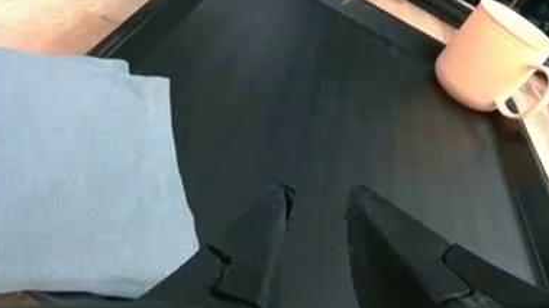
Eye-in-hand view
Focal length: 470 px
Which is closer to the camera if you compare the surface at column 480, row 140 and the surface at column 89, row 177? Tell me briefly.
Going with the surface at column 89, row 177.
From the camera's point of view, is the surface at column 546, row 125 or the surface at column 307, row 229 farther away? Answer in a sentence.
The surface at column 546, row 125 sits farther back.
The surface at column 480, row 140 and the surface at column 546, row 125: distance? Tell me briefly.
roughly 0.181 meters
